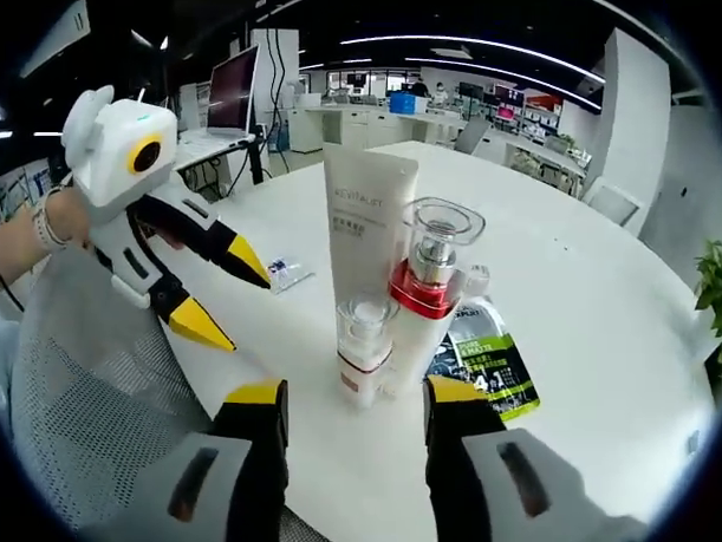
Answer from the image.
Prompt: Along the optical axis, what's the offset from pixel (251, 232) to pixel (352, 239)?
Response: Approx. -255 mm.

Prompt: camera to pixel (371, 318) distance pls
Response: Approx. 122 mm.

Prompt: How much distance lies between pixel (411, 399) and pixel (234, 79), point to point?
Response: Approx. 751 mm.

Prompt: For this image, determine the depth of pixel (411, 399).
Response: Approx. 199 mm.

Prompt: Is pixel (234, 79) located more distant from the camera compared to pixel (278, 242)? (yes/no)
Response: Yes.

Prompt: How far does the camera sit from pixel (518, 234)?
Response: Approx. 427 mm.

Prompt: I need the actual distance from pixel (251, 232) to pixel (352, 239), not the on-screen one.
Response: Approx. 320 mm.

